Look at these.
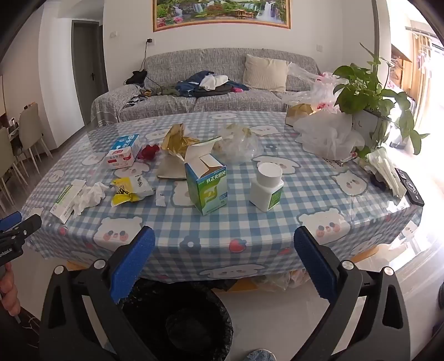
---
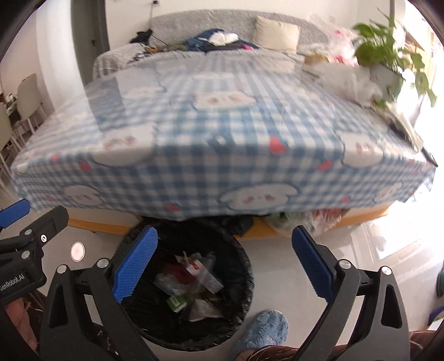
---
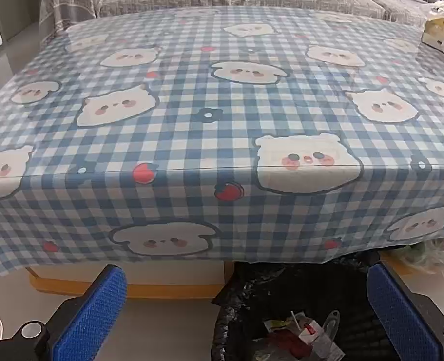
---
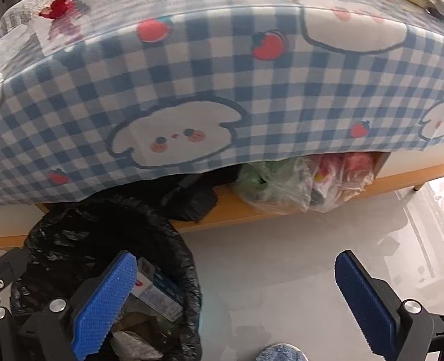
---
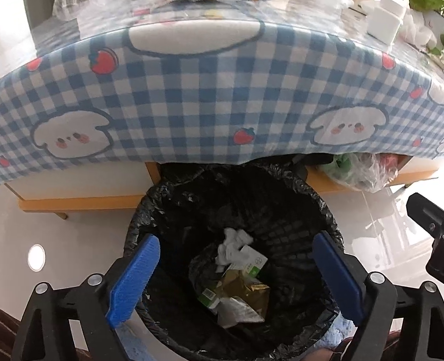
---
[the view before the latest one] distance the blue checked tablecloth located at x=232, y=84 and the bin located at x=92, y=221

27.5 cm.

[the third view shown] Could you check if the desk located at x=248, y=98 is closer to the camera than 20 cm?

No.

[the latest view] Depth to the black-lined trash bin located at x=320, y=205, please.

27.0 cm.

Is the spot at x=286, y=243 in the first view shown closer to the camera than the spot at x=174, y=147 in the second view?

No.

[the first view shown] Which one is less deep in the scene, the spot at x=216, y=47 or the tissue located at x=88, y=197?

The tissue located at x=88, y=197.

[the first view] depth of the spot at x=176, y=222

25.3 cm.

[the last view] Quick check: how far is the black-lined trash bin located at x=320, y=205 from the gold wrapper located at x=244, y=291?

23.3 cm.

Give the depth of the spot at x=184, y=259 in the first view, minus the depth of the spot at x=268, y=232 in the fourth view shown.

-29.0 cm.

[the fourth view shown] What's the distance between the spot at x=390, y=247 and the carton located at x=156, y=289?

52.3 cm.

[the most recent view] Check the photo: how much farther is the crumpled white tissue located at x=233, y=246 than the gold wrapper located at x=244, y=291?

7.0 cm.

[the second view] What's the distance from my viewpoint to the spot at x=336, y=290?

5.2 cm.

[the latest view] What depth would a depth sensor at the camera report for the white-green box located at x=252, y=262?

43.0 cm.

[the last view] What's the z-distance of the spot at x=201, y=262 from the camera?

46.0 cm.

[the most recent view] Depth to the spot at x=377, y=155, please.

34.5 cm.

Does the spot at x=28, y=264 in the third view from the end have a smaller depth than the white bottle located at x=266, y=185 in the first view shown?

No.

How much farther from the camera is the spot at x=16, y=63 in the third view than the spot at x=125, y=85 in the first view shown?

96.7 cm.

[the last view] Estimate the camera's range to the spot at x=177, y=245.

35.2 cm.

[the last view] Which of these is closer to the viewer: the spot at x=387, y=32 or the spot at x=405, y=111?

The spot at x=387, y=32.

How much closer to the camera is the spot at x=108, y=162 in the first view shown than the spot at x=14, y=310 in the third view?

24.5 cm.

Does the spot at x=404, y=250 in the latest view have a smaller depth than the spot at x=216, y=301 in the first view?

No.

